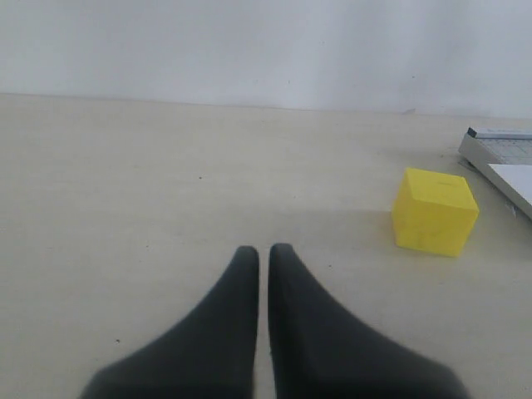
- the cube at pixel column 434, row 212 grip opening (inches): 3.4
